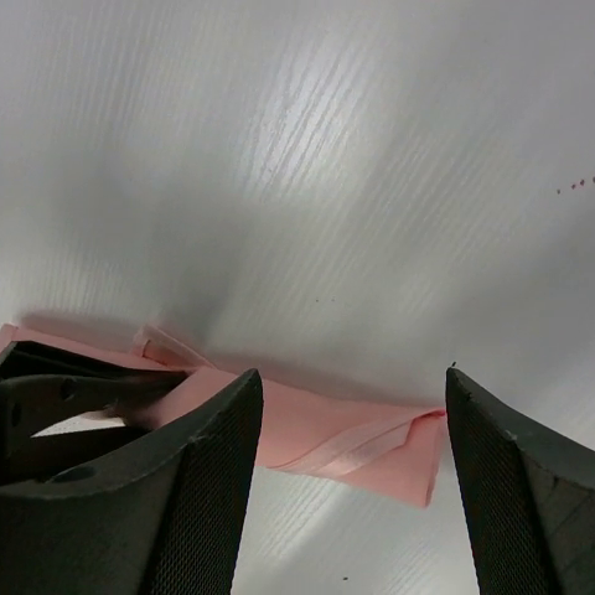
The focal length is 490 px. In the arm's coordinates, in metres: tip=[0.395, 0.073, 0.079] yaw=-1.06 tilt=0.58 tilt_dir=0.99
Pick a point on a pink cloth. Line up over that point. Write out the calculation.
Pink cloth: at (381, 449)
Spot straight below the gripper: (399, 292)
Offset right in the picture ≈ -0.005 m
Offset up in the picture ≈ -0.075 m
Picture right, in the arm's axes = (cos(yaw), sin(yaw)) = (cos(-1.06), sin(-1.06)) = (0.489, -0.872)
Picture up, in the arm's axes = (-sin(yaw), cos(yaw)) = (0.872, 0.489)
Move = offset right * picture right + offset up * picture up = -0.005 * (0.489, -0.872) + (-0.075) * (0.872, 0.489) = (-0.068, -0.032) m
Goal = tip + move = (0.395, 0.073) + (-0.068, -0.032) = (0.327, 0.041) m
Length of the move = sqrt((-0.068)^2 + (-0.032)^2) = 0.075 m
Lined up before the move (within 0.02 m)? 0.075 >= 0.02, so no
